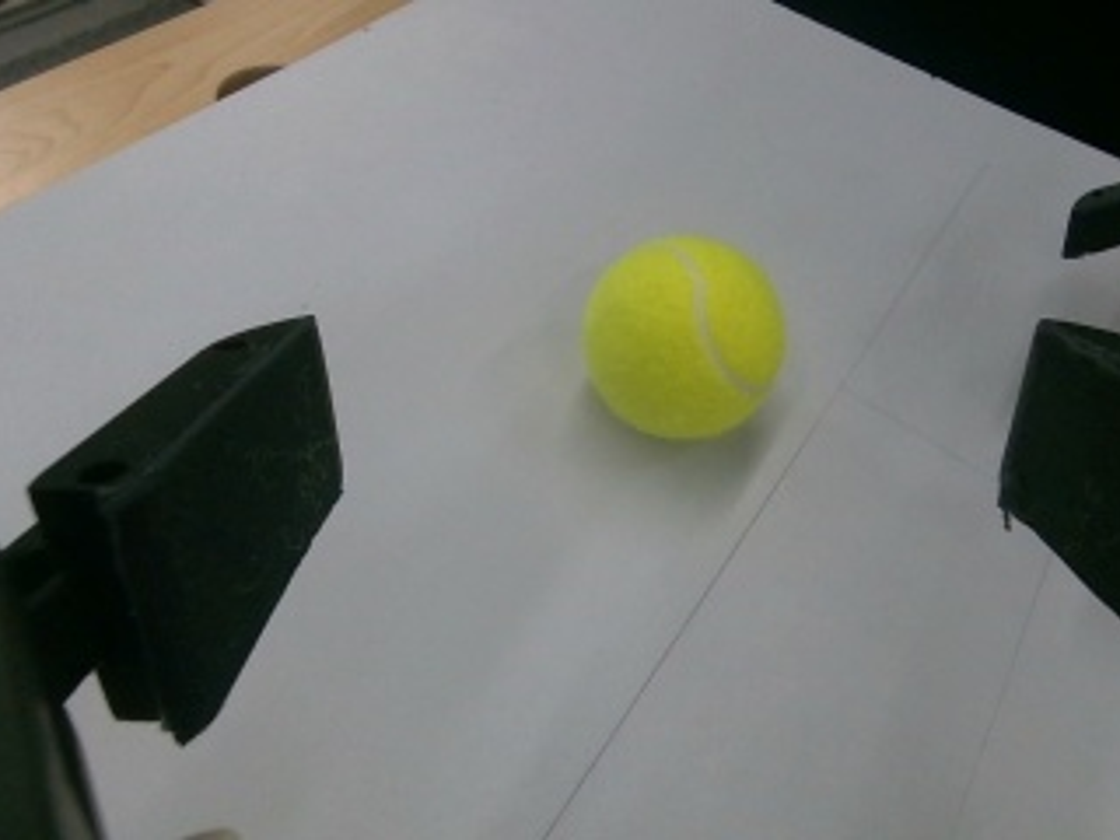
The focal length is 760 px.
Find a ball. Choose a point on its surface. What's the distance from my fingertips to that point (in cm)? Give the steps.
Where the fingertips would meet: at (655, 387), depth ≈ 10.8 cm
Ball: at (684, 334), depth ≈ 22.4 cm
Forward = object depth - fingertip depth = 22.4 - 10.8 = 11.6 cm
Right of the fingertips ≈ 1.3 cm
Down from the fingertips ≈ -2.1 cm
Total distance = √(forward² + right² + down²) = √(11.6² + 1.3² + (-2.1)²) = 11.9 cm
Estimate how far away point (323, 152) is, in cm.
33.0
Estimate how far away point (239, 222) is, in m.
0.299
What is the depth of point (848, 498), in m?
0.268
